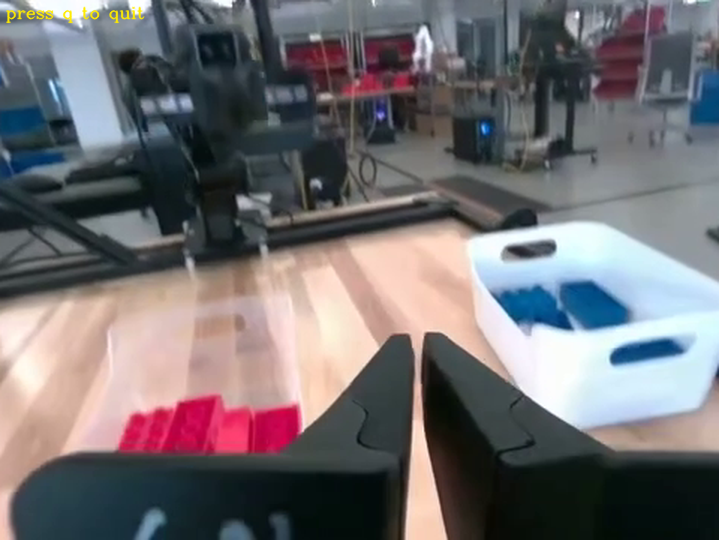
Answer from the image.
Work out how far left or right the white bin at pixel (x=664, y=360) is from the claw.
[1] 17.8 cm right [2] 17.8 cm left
[1]
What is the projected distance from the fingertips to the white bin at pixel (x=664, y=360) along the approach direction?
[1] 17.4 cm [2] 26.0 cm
[1]
